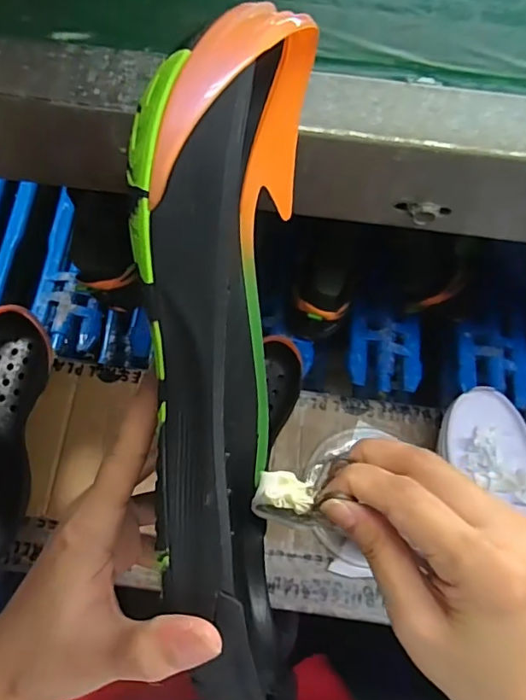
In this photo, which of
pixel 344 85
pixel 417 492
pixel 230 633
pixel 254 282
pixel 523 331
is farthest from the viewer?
pixel 523 331

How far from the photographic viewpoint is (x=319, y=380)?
0.861m

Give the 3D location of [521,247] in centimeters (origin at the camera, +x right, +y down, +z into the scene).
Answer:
(32.5, -12.8, 69.3)

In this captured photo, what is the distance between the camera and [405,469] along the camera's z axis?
23.8cm

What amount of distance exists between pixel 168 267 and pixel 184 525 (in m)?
0.090

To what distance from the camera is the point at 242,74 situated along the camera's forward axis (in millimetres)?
161

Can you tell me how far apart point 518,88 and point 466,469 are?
369mm

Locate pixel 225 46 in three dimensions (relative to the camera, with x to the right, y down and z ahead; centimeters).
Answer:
(-1.2, -9.3, 16.3)

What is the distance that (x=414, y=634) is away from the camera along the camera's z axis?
0.692ft

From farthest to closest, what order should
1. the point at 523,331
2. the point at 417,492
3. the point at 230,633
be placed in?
1. the point at 523,331
2. the point at 417,492
3. the point at 230,633

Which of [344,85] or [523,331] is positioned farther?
[523,331]

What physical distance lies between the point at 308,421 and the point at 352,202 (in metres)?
0.323

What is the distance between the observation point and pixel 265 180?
0.236 m

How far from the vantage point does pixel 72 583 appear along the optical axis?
0.207 m

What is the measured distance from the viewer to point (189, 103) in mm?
160

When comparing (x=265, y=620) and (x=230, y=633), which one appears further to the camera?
(x=265, y=620)

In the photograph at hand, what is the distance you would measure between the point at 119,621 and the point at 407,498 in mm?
124

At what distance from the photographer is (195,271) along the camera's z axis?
0.172 meters

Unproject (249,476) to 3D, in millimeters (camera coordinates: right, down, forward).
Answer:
(-7, 66, 268)

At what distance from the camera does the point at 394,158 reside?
0.294 meters

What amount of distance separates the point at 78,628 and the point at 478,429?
0.461m

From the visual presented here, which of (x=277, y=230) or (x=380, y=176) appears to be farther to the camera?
(x=277, y=230)

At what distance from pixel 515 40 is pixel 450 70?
0.049 metres
